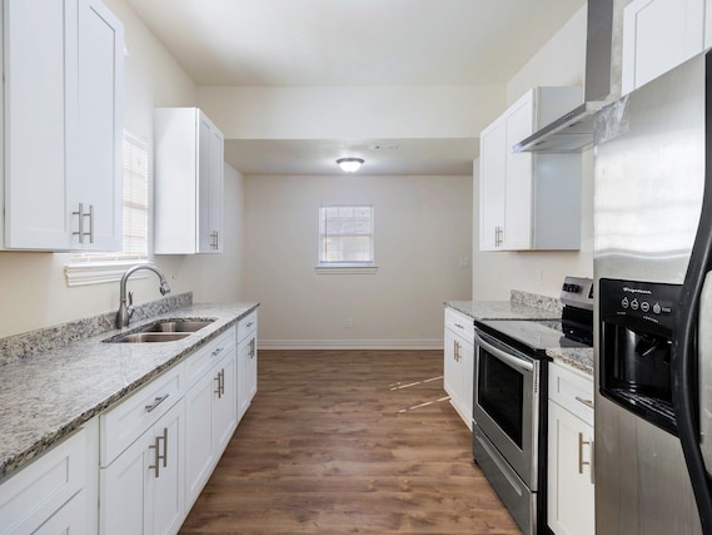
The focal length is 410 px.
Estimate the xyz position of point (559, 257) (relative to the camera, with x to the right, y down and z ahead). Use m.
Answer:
(1.44, -0.07, 2.89)

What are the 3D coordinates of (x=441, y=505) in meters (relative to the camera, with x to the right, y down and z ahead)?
(0.45, 1.27, 2.18)

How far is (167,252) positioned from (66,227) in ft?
4.77

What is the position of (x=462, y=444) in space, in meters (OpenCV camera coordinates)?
(0.74, 1.24, 2.86)

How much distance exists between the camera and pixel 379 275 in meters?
5.79

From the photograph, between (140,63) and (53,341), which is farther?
(140,63)

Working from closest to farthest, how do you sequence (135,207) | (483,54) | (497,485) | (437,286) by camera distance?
(497,485) → (135,207) → (483,54) → (437,286)

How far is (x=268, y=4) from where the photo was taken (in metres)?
2.57

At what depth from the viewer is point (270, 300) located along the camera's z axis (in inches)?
226

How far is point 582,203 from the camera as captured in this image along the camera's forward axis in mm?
2643

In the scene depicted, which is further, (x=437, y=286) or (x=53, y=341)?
(x=437, y=286)

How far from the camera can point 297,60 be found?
3309 millimetres

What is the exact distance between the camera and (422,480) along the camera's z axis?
2.41 meters

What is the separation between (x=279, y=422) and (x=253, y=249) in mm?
3050

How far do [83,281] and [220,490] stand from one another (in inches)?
53.4

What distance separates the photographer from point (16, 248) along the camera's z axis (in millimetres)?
1260

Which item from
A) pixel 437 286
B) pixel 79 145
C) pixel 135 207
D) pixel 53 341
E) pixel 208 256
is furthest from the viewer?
pixel 437 286

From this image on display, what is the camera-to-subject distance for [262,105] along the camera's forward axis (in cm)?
384

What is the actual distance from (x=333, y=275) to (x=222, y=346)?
3.34 m

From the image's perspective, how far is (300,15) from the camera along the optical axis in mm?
2688

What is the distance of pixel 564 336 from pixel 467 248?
3767 mm

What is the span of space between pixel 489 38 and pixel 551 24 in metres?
0.40

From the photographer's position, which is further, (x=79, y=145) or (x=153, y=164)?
(x=153, y=164)
